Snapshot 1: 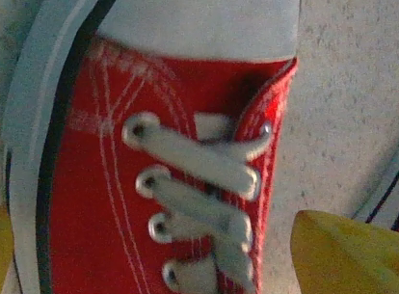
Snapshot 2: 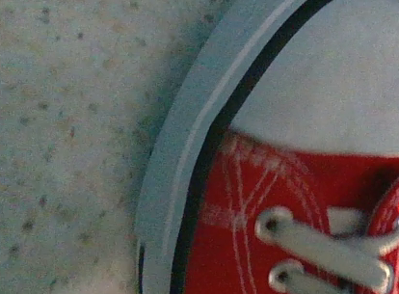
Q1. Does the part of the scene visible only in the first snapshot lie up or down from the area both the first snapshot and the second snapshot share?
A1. Down

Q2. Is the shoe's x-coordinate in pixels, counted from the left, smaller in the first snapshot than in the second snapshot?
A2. Yes

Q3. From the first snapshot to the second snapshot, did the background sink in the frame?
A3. Yes

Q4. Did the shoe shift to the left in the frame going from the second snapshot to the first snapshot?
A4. Yes

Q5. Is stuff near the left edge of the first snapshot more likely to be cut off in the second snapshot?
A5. No

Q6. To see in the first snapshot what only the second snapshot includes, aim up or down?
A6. Up

